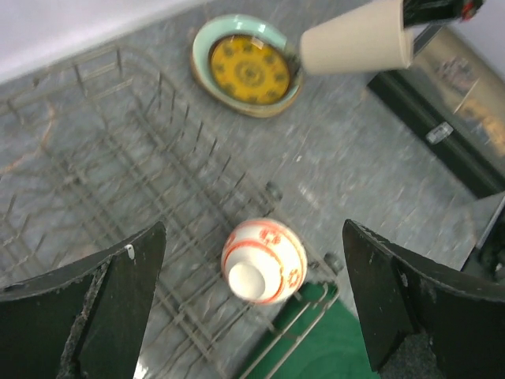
The bowl near <263, 260> is placed, relative to the dish rack near <107, 154>, to the right in this shot.
Sliding the bowl near <263, 260> over to the dish rack near <107, 154> would move it in the image in this vertical direction: up.
